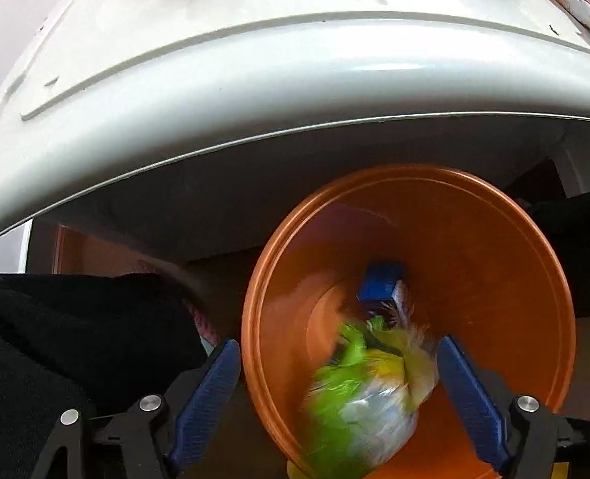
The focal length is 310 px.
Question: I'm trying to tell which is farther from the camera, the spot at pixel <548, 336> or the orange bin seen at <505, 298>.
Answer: The orange bin seen at <505, 298>

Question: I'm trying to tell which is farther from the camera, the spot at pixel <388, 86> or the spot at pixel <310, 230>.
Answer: The spot at pixel <310, 230>

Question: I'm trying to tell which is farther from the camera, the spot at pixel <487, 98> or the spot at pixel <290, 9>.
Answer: The spot at pixel <290, 9>

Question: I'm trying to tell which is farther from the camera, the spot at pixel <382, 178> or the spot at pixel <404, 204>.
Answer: The spot at pixel <404, 204>

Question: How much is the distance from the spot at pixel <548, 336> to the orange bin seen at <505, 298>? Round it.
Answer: 6 cm

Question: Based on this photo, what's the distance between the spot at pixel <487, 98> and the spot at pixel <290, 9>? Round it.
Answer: 12 cm

